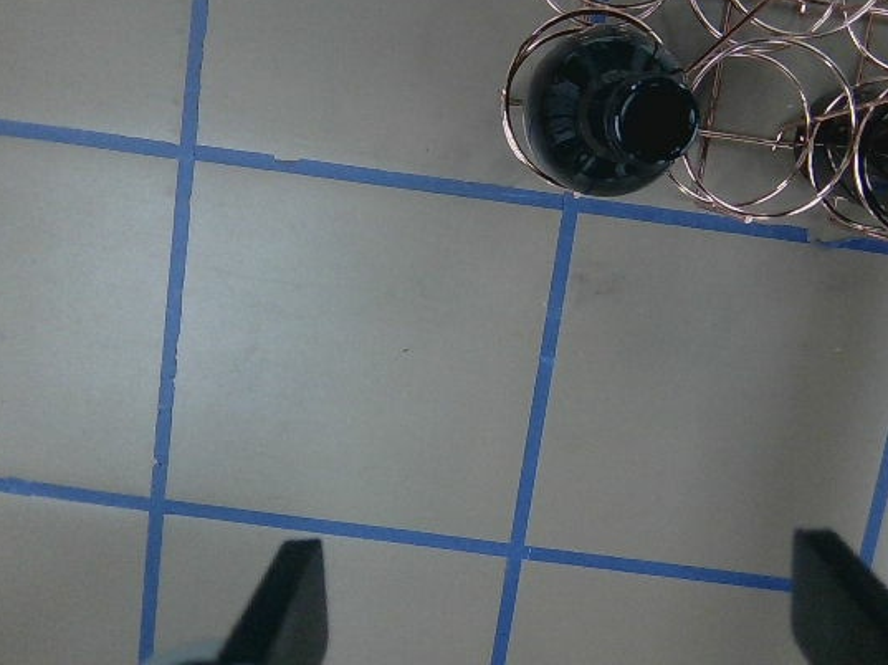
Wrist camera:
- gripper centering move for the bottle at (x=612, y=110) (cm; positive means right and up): +2.3, +10.0
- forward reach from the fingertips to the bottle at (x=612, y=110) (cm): 8.2
